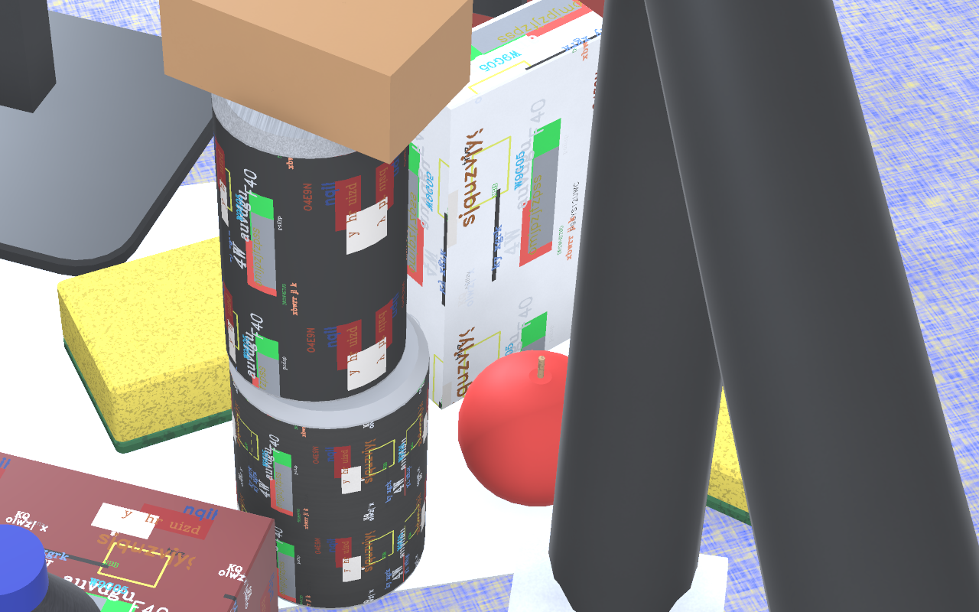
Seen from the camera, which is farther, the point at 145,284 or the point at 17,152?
the point at 17,152

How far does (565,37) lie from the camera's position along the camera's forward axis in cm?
91.6

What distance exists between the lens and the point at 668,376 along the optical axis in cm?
64.6

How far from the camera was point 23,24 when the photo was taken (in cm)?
107.9

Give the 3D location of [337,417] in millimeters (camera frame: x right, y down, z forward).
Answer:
(-54, 40, 837)

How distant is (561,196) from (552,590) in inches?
11.73

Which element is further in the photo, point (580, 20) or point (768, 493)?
point (580, 20)

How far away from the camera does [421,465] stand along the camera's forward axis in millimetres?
886

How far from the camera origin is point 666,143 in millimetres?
613

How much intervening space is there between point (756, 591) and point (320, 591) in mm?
173

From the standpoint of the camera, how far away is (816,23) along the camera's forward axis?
1.788 feet

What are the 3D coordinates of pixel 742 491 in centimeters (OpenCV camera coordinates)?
(10.2, 7.5, 94.0)

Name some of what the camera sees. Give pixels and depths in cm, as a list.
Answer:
- can [339,482]: 85.7 cm

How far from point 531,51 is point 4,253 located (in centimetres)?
28.2

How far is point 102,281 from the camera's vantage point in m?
0.988

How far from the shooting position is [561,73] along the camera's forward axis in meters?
0.914

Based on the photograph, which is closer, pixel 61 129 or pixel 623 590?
pixel 623 590

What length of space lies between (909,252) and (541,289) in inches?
7.65
